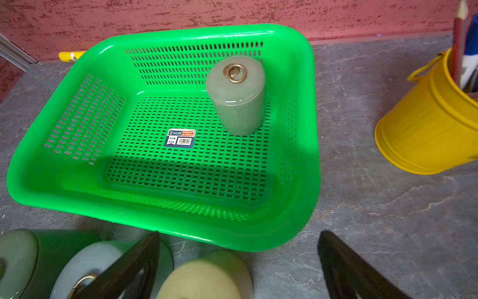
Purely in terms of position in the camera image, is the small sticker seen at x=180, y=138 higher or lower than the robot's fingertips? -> higher
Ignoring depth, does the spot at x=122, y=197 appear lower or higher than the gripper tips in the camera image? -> higher
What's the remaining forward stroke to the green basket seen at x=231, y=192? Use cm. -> 13.6 centimeters
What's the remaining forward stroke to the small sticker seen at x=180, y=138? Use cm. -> 21.1 centimeters
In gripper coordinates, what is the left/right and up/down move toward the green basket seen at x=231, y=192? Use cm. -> left by 0.8 centimeters / down by 8.4 centimeters
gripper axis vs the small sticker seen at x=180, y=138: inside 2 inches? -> no
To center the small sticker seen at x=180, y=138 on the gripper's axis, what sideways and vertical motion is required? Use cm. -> left by 10.2 centimeters / down by 3.4 centimeters
